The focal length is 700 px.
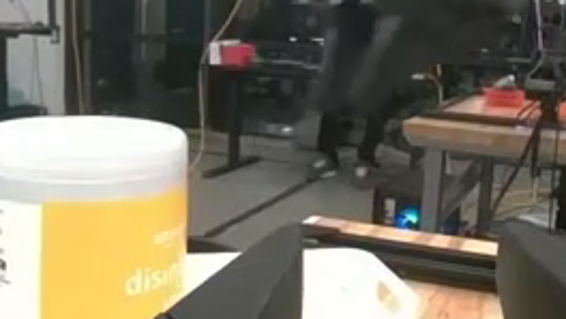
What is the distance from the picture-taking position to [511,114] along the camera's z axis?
2.274m

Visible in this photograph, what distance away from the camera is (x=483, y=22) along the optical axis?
411 millimetres

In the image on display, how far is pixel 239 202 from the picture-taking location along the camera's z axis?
423.7 cm

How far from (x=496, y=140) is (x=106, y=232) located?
6.138 ft

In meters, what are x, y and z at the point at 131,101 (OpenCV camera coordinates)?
(-1.164, -0.456, 5.526)

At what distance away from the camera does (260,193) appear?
441.5 cm

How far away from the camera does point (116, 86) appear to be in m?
5.544

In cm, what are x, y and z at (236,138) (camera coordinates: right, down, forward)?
(-33.1, -16.4, 522.9)

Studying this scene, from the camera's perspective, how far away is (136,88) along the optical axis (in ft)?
18.045

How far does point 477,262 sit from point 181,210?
0.521 m

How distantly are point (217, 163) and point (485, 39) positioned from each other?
15.764ft

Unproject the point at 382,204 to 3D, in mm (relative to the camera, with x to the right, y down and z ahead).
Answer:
(423, 187, 2906)

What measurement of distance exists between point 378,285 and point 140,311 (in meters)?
0.262

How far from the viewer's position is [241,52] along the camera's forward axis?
4893mm

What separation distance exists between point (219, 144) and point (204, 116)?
23.8 cm

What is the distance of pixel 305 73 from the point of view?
4.775 metres

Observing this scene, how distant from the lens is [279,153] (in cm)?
540.0

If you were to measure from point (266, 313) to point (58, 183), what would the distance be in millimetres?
288
